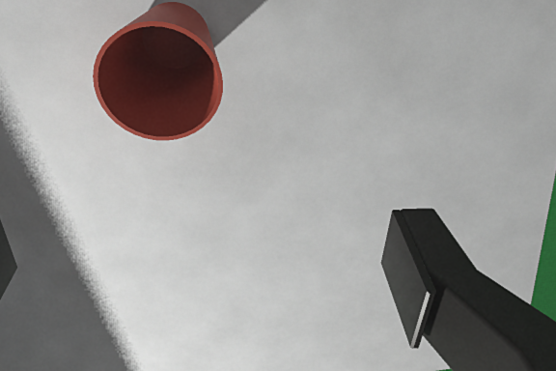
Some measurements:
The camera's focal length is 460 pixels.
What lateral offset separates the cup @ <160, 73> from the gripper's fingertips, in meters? Approximately 0.055 m to the left.
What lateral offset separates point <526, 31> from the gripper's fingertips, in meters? Approximately 0.249 m to the right.
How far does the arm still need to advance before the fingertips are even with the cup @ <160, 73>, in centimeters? Something like 26.5 cm.
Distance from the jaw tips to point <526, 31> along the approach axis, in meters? Roughly 0.289 m.
